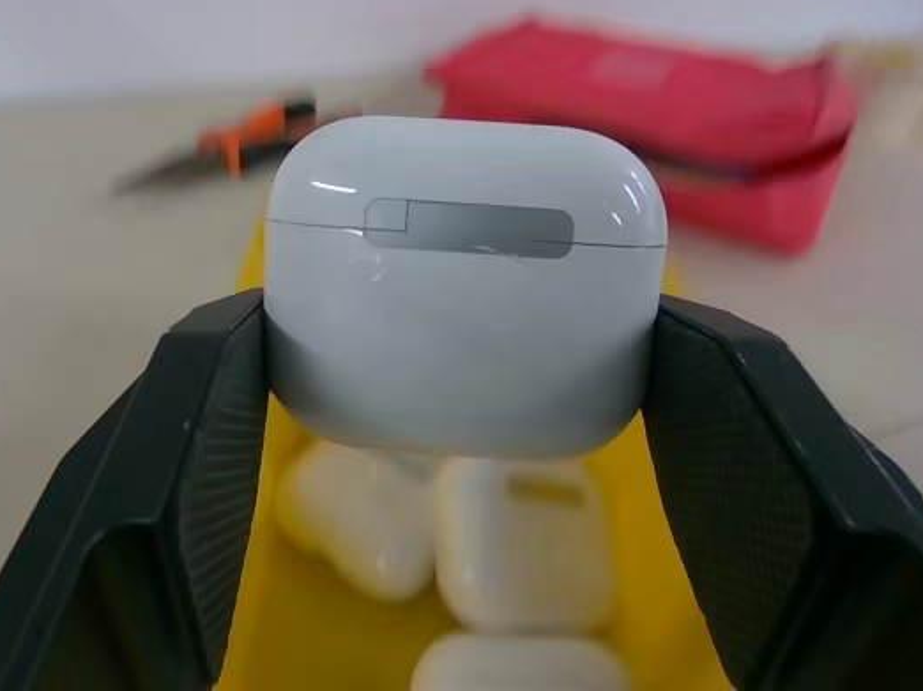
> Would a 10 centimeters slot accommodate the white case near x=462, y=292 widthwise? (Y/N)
Y
